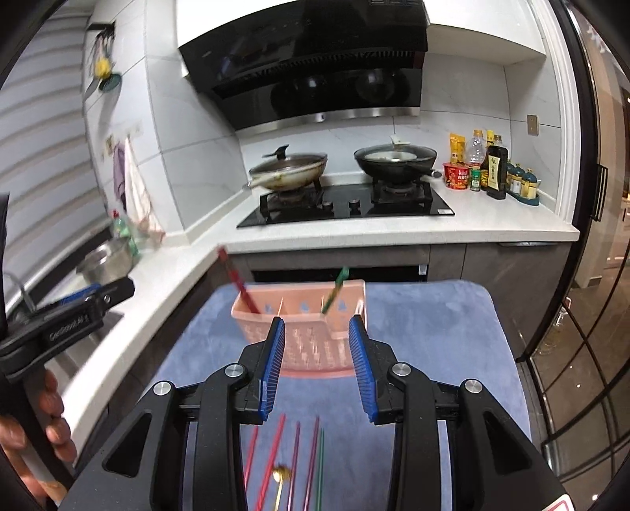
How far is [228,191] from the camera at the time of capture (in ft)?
3.510

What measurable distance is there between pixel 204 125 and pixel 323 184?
2.105 feet

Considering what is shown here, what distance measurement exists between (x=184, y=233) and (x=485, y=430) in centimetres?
92.7

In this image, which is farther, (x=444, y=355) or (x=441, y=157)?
(x=441, y=157)

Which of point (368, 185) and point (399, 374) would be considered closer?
point (399, 374)

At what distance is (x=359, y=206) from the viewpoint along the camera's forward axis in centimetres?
80.0

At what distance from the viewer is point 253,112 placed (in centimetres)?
94.3

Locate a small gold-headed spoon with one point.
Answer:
(282,474)

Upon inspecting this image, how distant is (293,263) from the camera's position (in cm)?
77.7

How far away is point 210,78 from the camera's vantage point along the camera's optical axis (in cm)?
68.2

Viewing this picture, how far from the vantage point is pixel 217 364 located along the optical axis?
0.423 metres

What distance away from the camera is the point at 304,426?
0.995 feet

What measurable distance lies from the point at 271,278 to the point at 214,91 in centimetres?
84.2

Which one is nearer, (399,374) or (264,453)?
(399,374)

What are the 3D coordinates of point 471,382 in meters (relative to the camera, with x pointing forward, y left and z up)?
(0.065, -0.053, -0.041)

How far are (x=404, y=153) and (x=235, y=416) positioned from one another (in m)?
0.933

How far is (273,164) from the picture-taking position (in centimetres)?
87.0

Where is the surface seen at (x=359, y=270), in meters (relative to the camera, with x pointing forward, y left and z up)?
(0.754, -0.133, -0.019)
